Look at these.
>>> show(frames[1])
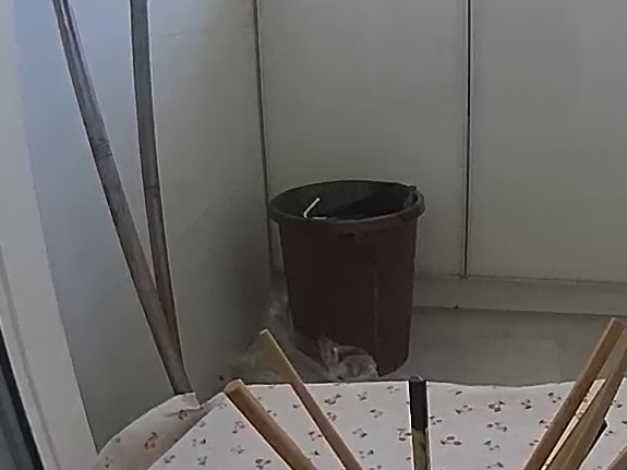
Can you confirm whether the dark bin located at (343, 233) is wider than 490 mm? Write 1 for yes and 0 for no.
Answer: 0
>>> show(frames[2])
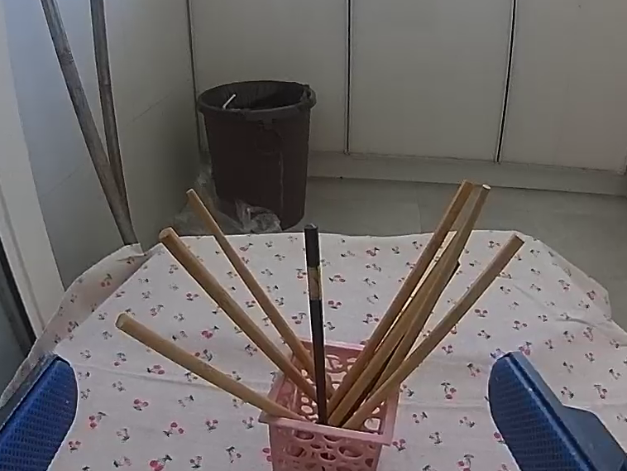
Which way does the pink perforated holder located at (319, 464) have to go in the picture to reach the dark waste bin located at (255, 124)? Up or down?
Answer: up
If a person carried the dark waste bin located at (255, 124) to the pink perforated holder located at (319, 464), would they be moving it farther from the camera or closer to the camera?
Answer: closer
